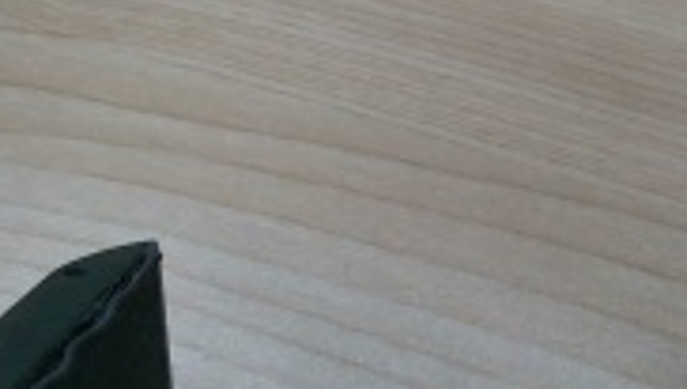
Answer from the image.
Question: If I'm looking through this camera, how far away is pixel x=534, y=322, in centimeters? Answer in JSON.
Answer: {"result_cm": 11.8}

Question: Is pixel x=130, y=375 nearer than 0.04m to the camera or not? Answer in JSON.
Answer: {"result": false}

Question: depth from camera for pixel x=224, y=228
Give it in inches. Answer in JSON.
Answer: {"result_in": 5.3}

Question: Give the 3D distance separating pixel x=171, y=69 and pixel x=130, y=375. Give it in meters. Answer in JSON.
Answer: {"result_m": 0.083}

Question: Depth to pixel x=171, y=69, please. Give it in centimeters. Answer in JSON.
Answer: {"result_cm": 15.6}

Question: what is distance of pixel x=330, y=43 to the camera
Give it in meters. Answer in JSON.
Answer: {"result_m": 0.155}

